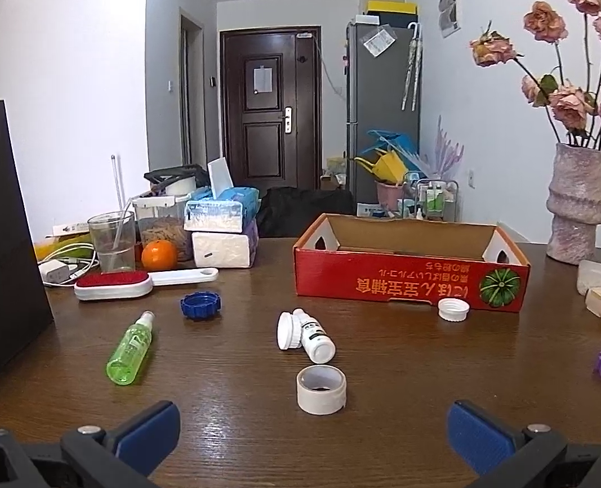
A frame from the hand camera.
Depth estimate for the white cap seen at 288,331, please. Answer in a sentence.
The camera is 45.0 cm from the white cap seen at 288,331.
Quick one: depth of the vase seen at 578,204? Answer in a sentence.
It's about 69.7 cm away.
Who is nearer to the camera, the spot at pixel 366,31 or the white lid seen at 454,310? Tell me briefly.
Closer: the white lid seen at 454,310
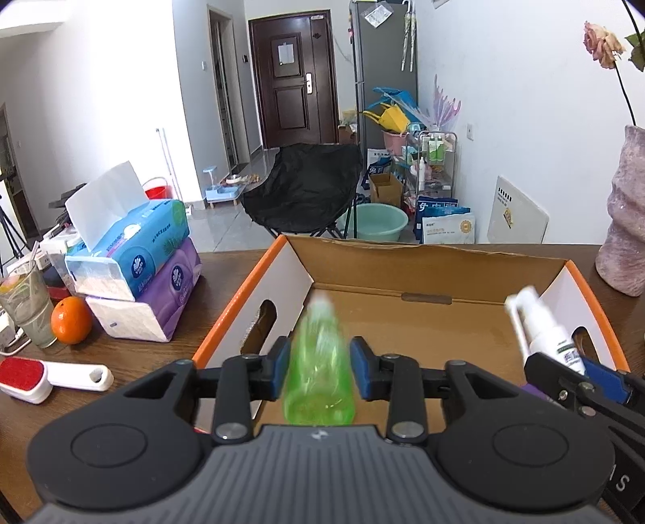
Depth estimate for the bench seen at 144,359, please. Answer in a sentence.
The camera is 28.1 cm from the bench seen at 144,359.
Quick one: depth of the cardboard box seen at 403,278? Answer in a sentence.
It's about 32.5 cm away.
Who is nearer to the camera, the spot at pixel 136,263 or the spot at pixel 104,143? Tell me briefly.
Closer: the spot at pixel 136,263
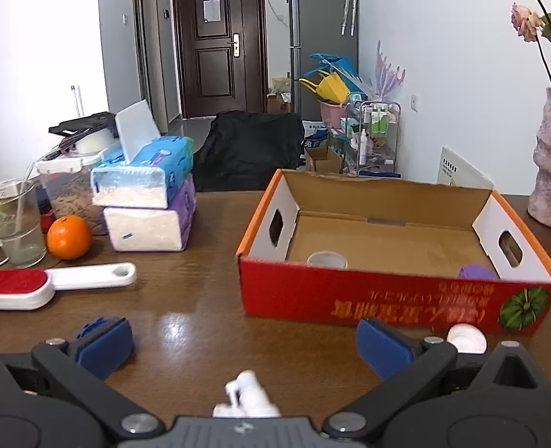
Depth estimate for the spot at pixel 200,229, please. Answer in a sentence.
The camera is 50.1 cm from the spot at pixel 200,229.
Quick one: depth of the lint brush seen at 48,284? Answer in a sentence.
It's about 34.3 cm away.
Who is nearer to the camera, the white spray nozzle seen at 247,398 or the open cardboard box seen at 390,301? Tell me briefly.
Closer: the white spray nozzle
